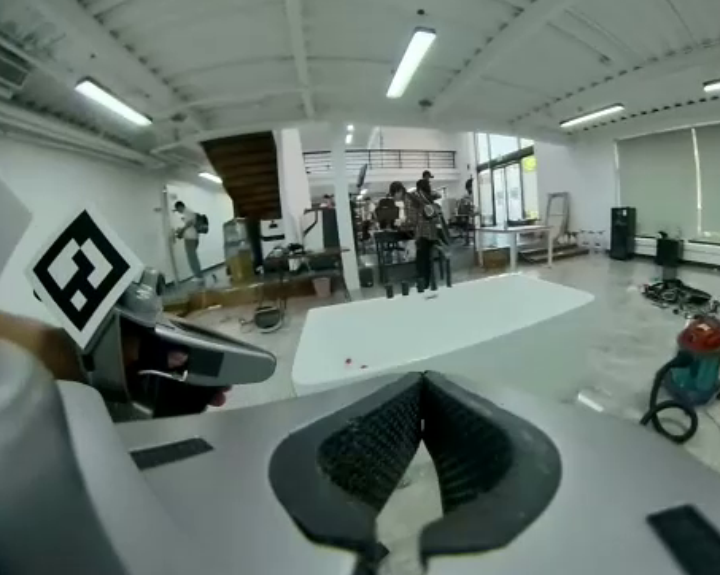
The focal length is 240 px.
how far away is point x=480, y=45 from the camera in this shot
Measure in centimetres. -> 163 centimetres
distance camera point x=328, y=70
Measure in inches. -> 93 inches
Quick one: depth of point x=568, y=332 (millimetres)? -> 929 millimetres
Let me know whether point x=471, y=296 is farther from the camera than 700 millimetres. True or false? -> true
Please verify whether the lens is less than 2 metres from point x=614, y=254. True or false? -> false
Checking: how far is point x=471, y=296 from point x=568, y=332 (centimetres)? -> 59 centimetres
